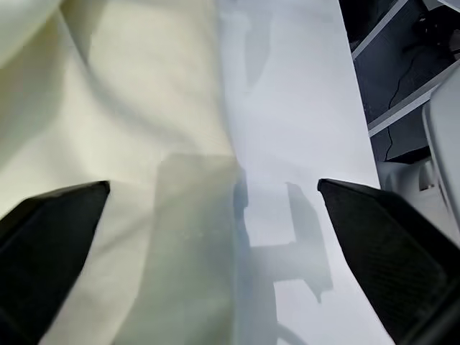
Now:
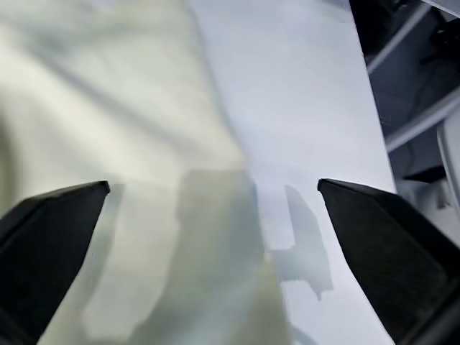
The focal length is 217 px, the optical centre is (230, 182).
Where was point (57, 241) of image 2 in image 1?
on the gripper
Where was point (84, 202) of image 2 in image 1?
on the gripper
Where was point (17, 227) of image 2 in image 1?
on the gripper
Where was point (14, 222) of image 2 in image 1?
on the gripper
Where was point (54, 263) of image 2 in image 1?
on the gripper
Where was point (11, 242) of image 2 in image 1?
on the gripper
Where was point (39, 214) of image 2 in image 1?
on the gripper
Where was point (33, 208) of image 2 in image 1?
on the gripper
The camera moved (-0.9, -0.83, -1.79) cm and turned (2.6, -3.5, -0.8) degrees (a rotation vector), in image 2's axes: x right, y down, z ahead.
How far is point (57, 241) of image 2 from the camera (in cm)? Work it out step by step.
Match in image 1: it moves with the camera, so can't triangulate
Depth ≈ 7.0 cm
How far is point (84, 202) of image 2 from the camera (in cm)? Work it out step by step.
Match in image 1: it moves with the camera, so can't triangulate
Depth ≈ 8.7 cm
